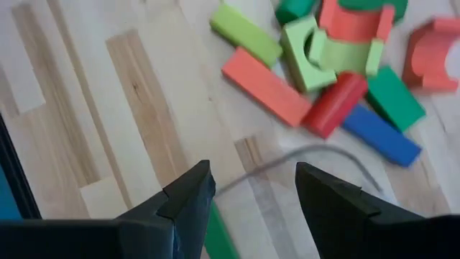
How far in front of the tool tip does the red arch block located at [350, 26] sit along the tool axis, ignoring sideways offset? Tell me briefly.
About 140 millimetres along the axis.

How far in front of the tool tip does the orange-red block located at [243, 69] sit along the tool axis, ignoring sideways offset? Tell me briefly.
About 131 millimetres along the axis.

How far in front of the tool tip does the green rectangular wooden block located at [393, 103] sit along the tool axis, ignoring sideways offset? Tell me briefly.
About 112 millimetres along the axis.

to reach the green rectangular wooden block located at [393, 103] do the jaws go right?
Yes

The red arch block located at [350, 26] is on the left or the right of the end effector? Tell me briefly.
Should be right.

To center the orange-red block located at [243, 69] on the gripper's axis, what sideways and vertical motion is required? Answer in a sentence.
It's 3 millimetres to the left and 32 millimetres up in the gripper's frame.

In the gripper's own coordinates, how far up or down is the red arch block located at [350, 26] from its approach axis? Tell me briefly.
It's 71 millimetres up in the gripper's frame.

